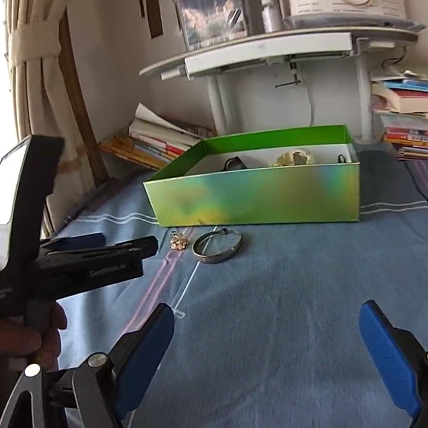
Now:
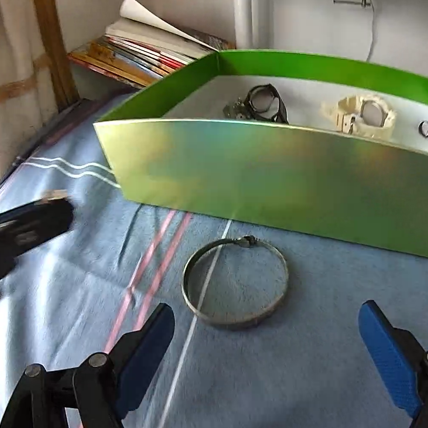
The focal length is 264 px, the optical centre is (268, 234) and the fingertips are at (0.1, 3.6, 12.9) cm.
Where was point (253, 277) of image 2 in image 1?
[226, 243]
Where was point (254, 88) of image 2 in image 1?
[228, 160]
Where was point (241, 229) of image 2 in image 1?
[221, 228]
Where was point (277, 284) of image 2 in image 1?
[235, 243]
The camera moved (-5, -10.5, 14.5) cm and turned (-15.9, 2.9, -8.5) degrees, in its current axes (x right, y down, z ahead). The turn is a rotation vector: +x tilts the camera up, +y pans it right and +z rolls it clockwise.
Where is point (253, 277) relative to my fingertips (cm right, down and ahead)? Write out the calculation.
Same point in image 1: (226, 243)
Lens distortion: small
With the camera's turn undone = (226, 243) rotated by (15.9, -2.9, 8.5) degrees = (215, 161)
Shift in y = 161 − 277 = -116 px
Pixels from centre = 161 − 234 = -73 px
Depth = (focal length × move down − pixels from centre × move ahead) / shift = (264 × (-10.5) − (-73) × 14.5) / (-116) = (-2772 − (-1058.5)) / (-116) = -1713.5 / (-116) = 14.8 cm
Right of the camera = (x − centre x) × depth / focal length = (253 − 268) × 14.8 / 264 = -0.8 cm
Down from the camera = (y − centre y) × depth / focal length = (277 − 234) × 14.8 / 264 = 2.4 cm
From the fingertips = (right, down, depth) − fingertips = (-0.8, 2.4, 14.8) − (0.1, 3.6, 12.9) = (-0.9, -1.2, 1.9) cm
Between the fingers? no
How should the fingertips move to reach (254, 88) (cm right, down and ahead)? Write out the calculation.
Same point in image 1: (228, 160)
Lens distortion: large, but it has little effect on this depth
With the camera's turn undone = (228, 160) rotated by (15.9, -2.9, 8.5) degrees = (227, 64)
Shift in x = 227 − 254 = -27 px
Pixels from centre = 227 − 268 = -41 px
Depth = (focal length × move right − pixels from centre × move ahead) / shift = (264 × (-5) − (-41) × 14.5) / (-27) = (-1320 − (-594.5)) / (-27) = -725.5 / (-27) = 26.9 cm
Right of the camera ≈ -1.5 cm
Down from the camera ≈ -16.8 cm
From the fingertips = (right, down, depth) − fingertips = (-1.5, -16.8, 26.9) − (0.1, 3.6, 12.9) = (-1.6, -20.4, 14.0) cm
Between the fingers? no
